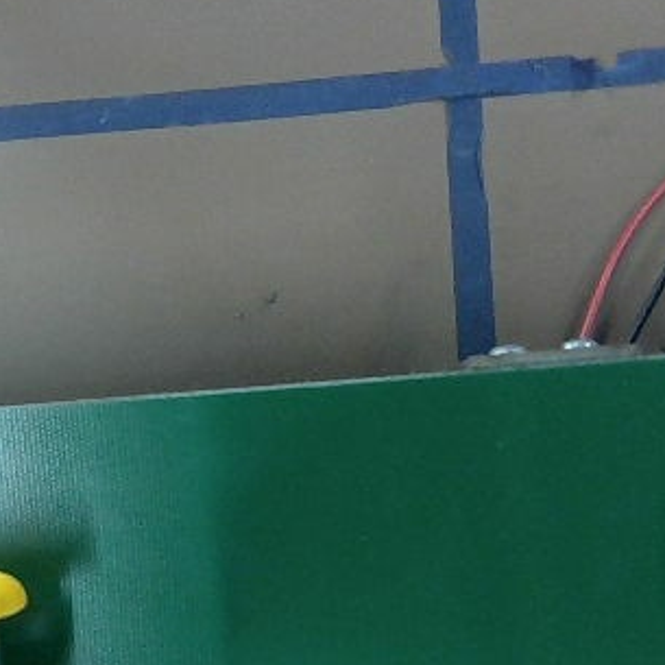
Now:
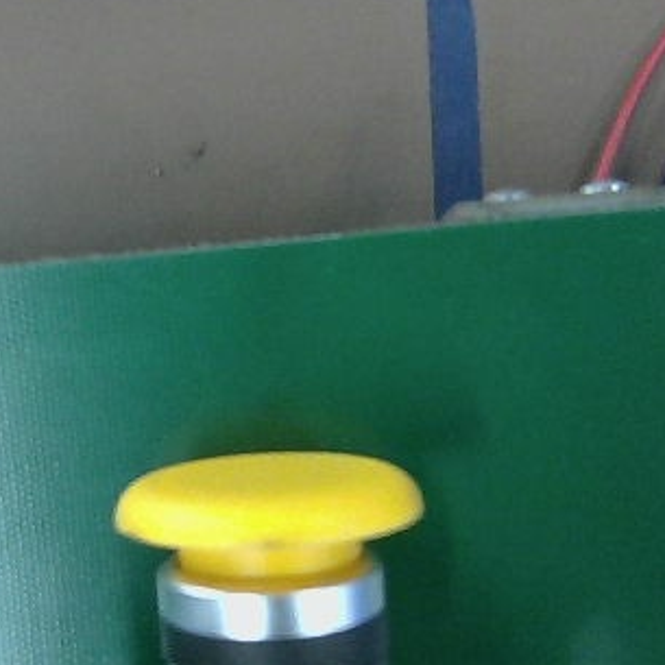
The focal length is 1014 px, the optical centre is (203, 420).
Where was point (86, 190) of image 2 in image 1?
[181, 330]
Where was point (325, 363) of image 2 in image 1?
[373, 473]
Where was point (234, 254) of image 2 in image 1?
[306, 393]
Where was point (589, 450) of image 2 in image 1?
[568, 539]
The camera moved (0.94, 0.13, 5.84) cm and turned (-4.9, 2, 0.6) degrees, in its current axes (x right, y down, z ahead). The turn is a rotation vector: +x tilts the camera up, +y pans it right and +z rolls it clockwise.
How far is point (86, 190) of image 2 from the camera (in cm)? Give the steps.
Same point in image 1: (181, 330)
Lens distortion: small
Corrected for the turn = (181, 330) rotated by (4.9, -2, -0.6) degrees = (144, 242)
Disparity in x = 144 - 86 = 58 px
Pixels from centre = 144 - 203 = -59 px
Depth = (focal length × move right - pixels from centre × move ahead) / disparity = (1014 × 0.94 - (-59) × 5.84) / 58 = (953.16 - (-344.56)) / 58 = 1297.72 / 58 = 22.4 cm
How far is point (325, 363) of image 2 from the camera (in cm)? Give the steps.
Same point in image 1: (373, 473)
Lens distortion: small
Corrected for the turn = (373, 473) rotated by (4.9, -2, -0.6) degrees = (337, 385)
Disparity in y = 385 - 363 = 22 px
Pixels from centre = 385 - 420 = -35 px
Depth = (focal length × move down - pixels from centre × move ahead) / disparity = (1014 × 0.13 - (-35) × 5.84) / 22 = (131.82 - (-204.4)) / 22 = 336.22 / 22 = 15.3 cm
